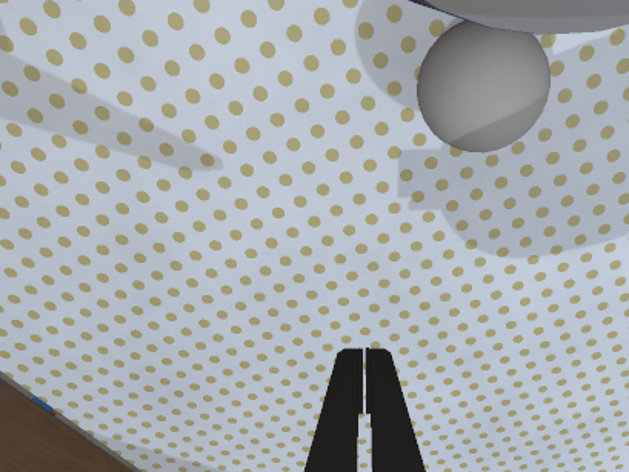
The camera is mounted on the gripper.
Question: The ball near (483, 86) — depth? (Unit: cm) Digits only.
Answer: 11.9

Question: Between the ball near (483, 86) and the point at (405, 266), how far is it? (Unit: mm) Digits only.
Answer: 101

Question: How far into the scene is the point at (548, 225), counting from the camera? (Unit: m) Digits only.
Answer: 0.185

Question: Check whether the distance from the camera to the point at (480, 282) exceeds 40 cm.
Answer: No

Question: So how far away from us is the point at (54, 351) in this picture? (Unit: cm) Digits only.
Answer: 24.6

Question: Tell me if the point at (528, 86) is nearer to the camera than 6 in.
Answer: Yes

